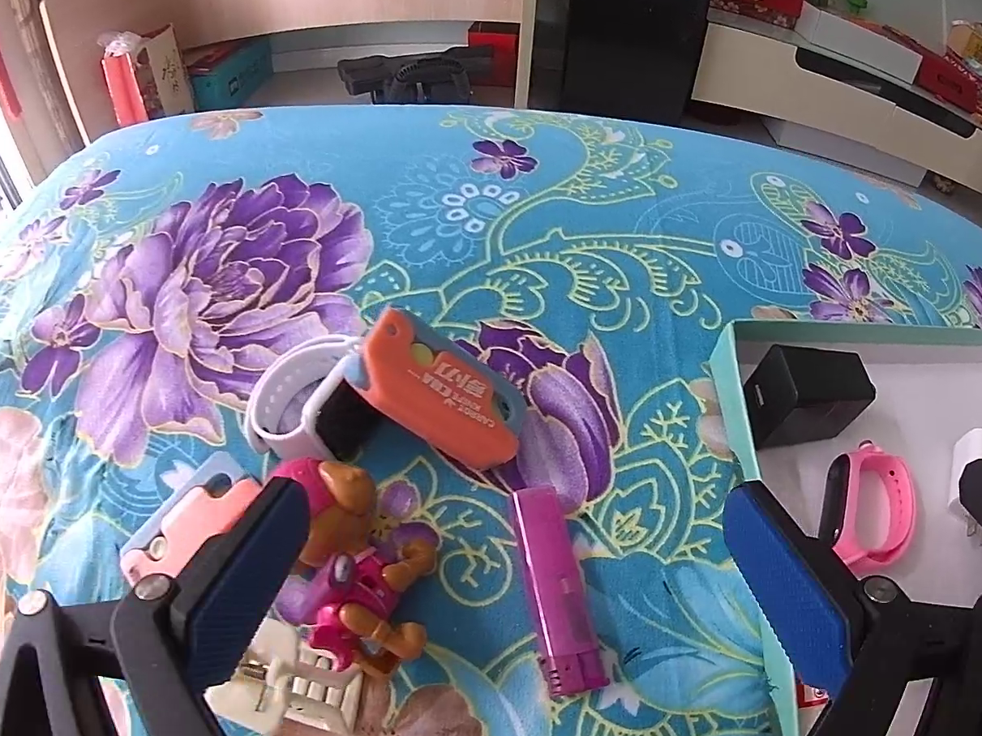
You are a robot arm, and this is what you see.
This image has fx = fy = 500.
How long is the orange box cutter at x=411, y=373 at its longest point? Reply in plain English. close to 69 millimetres
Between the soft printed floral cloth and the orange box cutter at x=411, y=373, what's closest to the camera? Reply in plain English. The orange box cutter is closer to the camera.
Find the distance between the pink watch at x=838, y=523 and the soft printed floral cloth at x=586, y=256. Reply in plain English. They're about 186 millimetres apart.
